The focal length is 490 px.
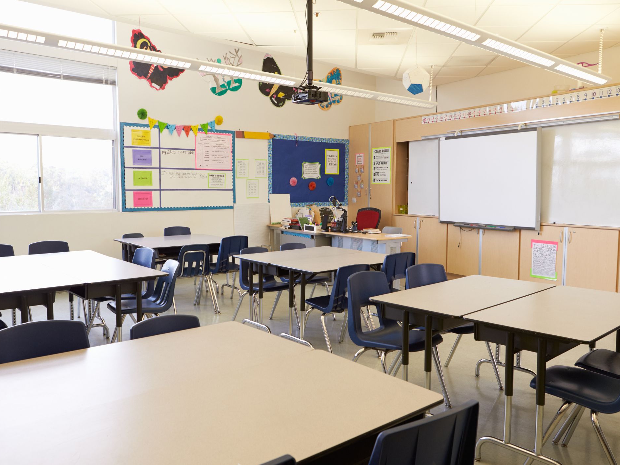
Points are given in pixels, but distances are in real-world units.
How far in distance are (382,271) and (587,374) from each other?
2.02 metres

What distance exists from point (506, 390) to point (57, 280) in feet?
9.53

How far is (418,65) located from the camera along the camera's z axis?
7.32m

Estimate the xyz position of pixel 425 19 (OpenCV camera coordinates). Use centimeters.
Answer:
(89, -165, 379)

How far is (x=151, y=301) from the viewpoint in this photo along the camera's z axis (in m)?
4.12

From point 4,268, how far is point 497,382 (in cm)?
385

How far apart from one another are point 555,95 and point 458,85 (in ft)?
8.01

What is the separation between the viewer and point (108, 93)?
267 inches

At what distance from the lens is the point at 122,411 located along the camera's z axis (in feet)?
4.79

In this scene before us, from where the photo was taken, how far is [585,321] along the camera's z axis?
246 centimetres

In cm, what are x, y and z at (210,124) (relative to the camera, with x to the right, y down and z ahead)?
(-156, -169, 762)

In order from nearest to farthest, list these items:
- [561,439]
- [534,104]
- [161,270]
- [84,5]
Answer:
[561,439], [161,270], [84,5], [534,104]

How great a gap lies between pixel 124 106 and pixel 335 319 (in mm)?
4271

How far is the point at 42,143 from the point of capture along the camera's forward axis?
6.31 meters

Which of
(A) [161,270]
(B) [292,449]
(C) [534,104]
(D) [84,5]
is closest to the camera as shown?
(B) [292,449]

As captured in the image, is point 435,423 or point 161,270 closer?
point 435,423

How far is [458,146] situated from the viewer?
7.24 metres

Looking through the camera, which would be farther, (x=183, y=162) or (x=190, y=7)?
(x=183, y=162)

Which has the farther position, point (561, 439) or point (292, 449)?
point (561, 439)

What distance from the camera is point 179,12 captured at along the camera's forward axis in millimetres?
5272

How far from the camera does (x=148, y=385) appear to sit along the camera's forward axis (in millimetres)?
1667

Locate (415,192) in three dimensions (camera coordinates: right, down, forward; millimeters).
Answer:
(1767, -673, 8132)

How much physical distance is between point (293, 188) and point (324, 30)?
335cm
